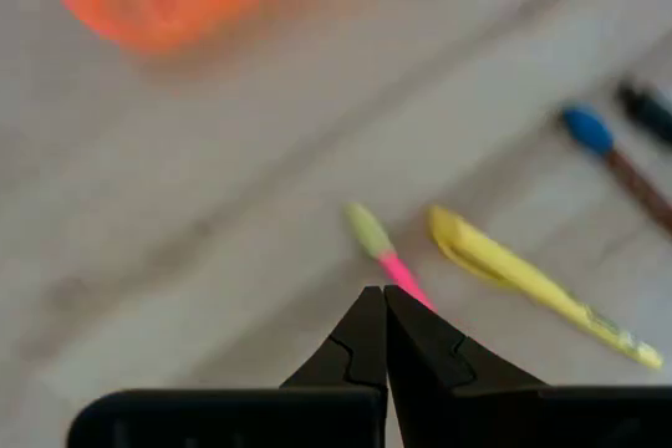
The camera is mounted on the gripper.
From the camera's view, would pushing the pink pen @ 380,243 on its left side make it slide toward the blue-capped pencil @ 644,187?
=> Yes
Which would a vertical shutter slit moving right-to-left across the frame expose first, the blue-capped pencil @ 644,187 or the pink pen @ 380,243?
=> The blue-capped pencil
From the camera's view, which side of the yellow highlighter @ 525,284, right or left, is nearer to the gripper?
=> Left
